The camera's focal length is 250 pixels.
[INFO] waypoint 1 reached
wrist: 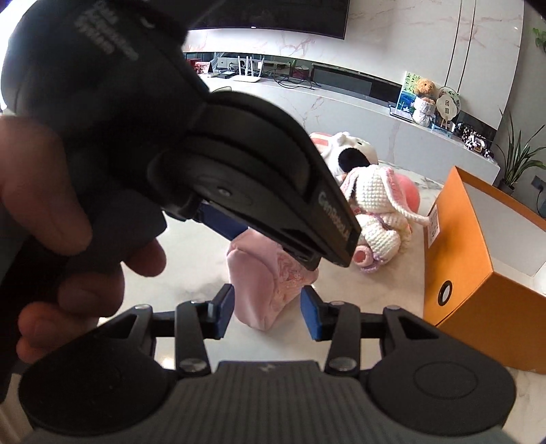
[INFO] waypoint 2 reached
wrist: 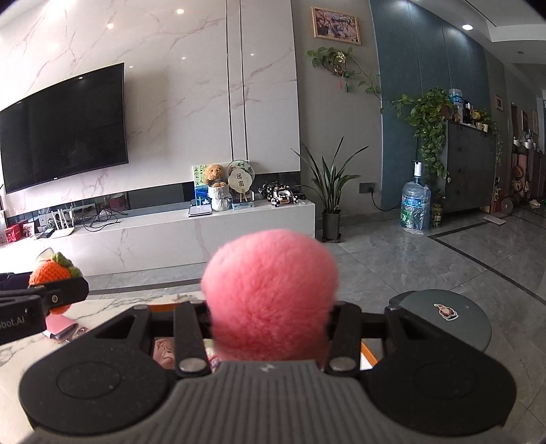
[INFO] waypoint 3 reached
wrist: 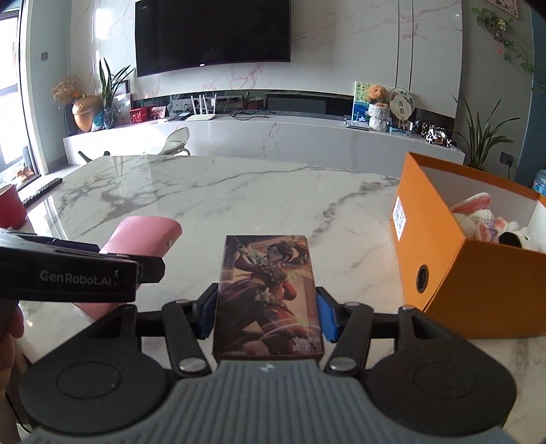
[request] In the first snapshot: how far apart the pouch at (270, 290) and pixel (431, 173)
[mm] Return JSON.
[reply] {"value_mm": 1552}
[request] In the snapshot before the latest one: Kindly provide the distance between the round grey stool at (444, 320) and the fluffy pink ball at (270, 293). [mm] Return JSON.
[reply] {"value_mm": 499}
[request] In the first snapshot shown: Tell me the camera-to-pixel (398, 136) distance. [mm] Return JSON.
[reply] {"value_mm": 1272}
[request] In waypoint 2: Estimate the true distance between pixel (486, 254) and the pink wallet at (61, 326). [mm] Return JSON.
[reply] {"value_mm": 2276}
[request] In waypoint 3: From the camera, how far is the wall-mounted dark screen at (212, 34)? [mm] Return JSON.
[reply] {"value_mm": 1275}
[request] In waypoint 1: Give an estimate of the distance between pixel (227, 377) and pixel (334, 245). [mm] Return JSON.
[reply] {"value_mm": 68}
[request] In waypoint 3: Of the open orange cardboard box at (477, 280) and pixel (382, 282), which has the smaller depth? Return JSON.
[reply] {"value": "open orange cardboard box at (477, 280)"}
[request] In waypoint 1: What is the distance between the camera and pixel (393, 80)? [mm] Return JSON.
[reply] {"value_mm": 1275}
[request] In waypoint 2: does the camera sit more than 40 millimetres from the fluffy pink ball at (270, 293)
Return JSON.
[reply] {"value": true}
